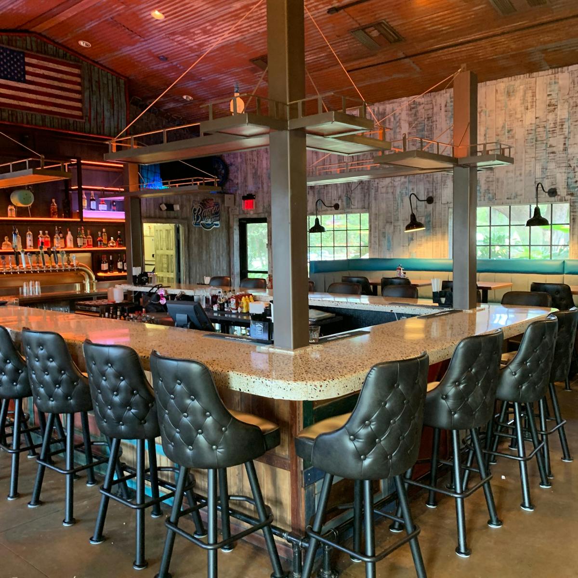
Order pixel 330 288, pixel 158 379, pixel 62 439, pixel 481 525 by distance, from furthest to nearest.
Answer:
1. pixel 330 288
2. pixel 62 439
3. pixel 481 525
4. pixel 158 379

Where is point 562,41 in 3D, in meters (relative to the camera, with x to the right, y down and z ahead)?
(3.57, -3.23, 7.33)

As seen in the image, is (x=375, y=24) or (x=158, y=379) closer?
(x=158, y=379)

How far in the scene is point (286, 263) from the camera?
3.08 meters

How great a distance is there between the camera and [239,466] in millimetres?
3012

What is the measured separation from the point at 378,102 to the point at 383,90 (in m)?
0.76

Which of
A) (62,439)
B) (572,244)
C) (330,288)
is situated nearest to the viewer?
(62,439)

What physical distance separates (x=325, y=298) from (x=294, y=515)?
327 centimetres

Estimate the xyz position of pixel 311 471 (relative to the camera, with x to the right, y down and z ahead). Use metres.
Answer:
(0.11, 0.90, 2.75)

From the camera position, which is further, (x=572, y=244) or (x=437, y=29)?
(x=572, y=244)

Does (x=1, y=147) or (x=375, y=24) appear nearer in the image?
(x=375, y=24)

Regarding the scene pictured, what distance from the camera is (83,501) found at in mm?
3479

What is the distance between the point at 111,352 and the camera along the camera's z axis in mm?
2693

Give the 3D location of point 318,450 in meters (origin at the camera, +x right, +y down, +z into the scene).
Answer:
(0.12, 0.67, 2.34)

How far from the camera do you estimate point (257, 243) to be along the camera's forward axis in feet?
40.5

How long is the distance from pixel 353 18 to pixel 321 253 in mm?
5126

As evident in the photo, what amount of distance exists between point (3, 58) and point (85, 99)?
4.40 feet

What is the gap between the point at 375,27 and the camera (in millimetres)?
7168

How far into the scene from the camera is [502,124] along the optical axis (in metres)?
8.92

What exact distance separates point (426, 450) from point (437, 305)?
168 centimetres

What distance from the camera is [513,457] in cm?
321

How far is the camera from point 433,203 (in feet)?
31.9

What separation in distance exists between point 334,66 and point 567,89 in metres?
3.46
